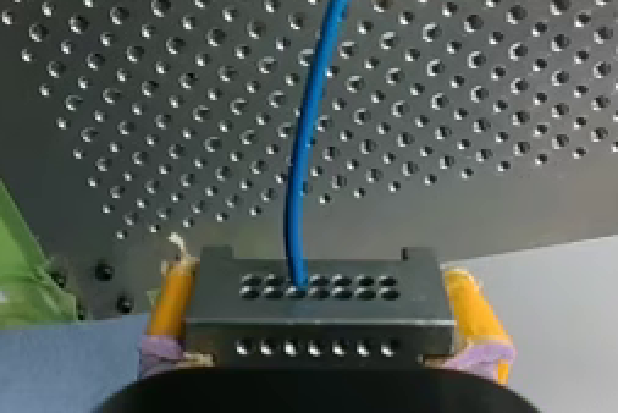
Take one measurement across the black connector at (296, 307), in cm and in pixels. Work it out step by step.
Physical span ~ 4.0 cm
Opposite edges: (187, 306), (451, 309)
Span in the image = sqrt((451 - 187)**2 + (309 - 306)**2) = 264 px
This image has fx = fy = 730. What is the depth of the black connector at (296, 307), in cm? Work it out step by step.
Depth = focal length * physical span / span in the image = 730 * 4.0 / 264 = 11.1 cm
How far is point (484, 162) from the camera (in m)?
0.400
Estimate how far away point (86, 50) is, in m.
0.353
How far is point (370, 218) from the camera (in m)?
0.425
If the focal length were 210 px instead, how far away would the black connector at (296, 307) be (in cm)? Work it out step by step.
Depth = focal length * physical span / span in the image = 210 * 4.0 / 264 = 3.2 cm
